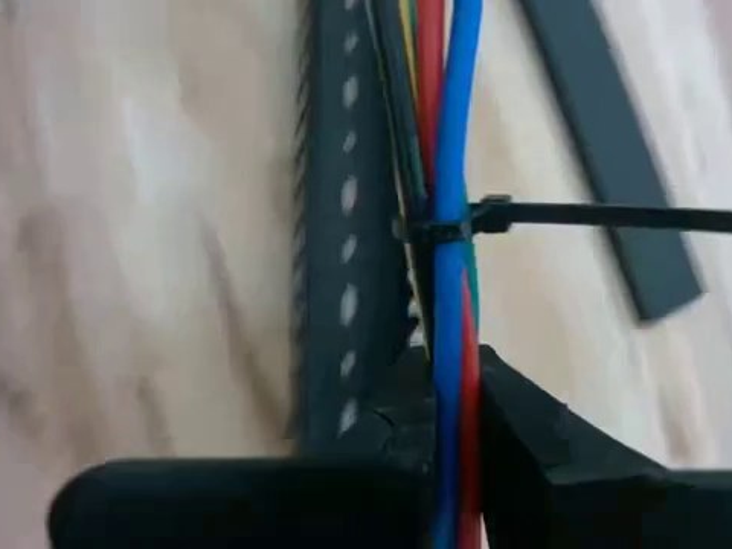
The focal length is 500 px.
**Question:** Pick the nearer of the spot at pixel 461,37 and the spot at pixel 295,223. Tell me briefly.
**Answer:** The spot at pixel 461,37 is in front.

**Question:** I need to know: is the spot at pixel 11,430 nearer the camera than the spot at pixel 182,176 is?
**Answer:** Yes.

**Question:** Please give distance of the spot at pixel 295,223 from the spot at pixel 150,275. Tell me briefly.
**Answer:** My estimate is 6.0 cm.

